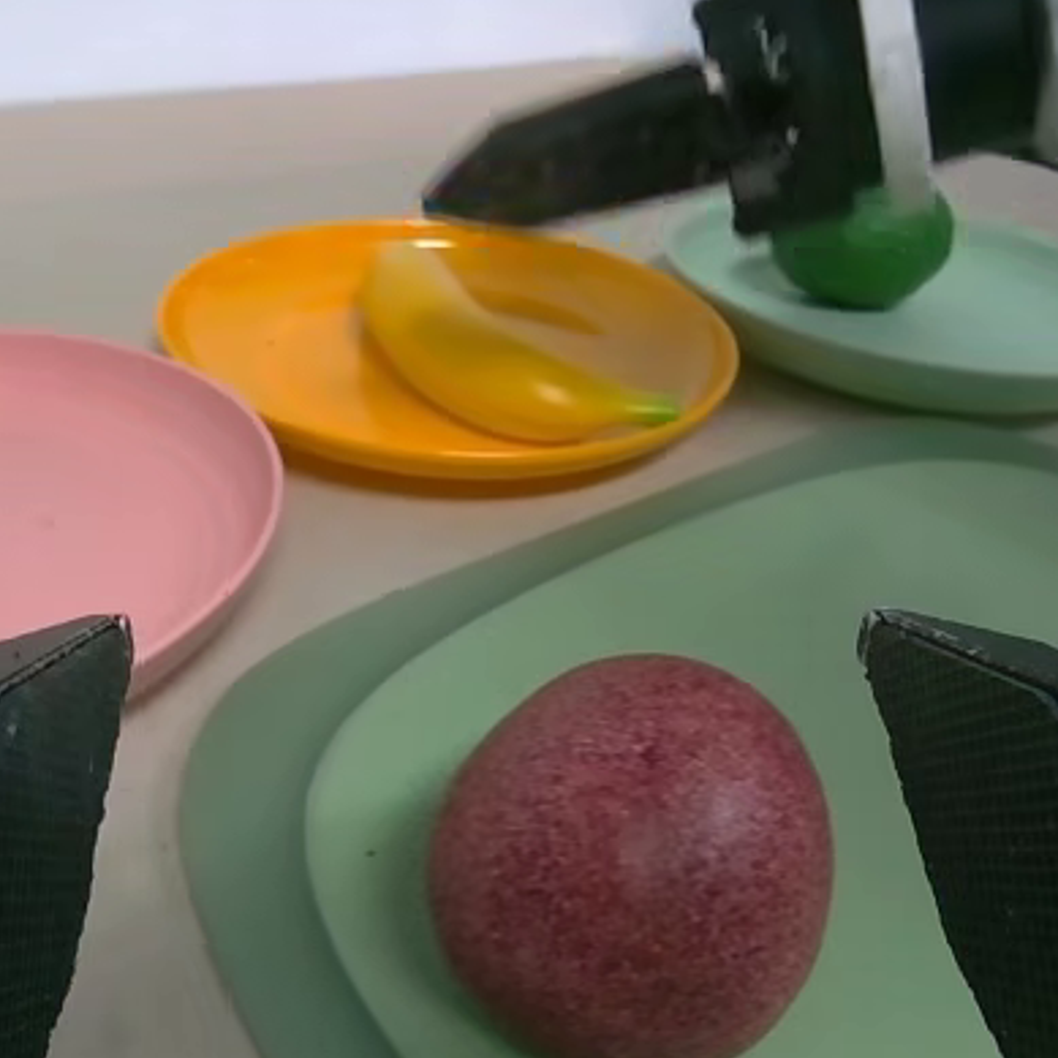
[request] how far is the yellow banana from the camera along each axis (x right, y down, z forward)? give three numbers in centimeters.
[reply] [1.8, -6.3, 33.3]
[request] What is the camera-relative position of the green lime, in centimeters, with the axes x right, y down, z forward?
[reply] [17.4, -11.2, 40.0]
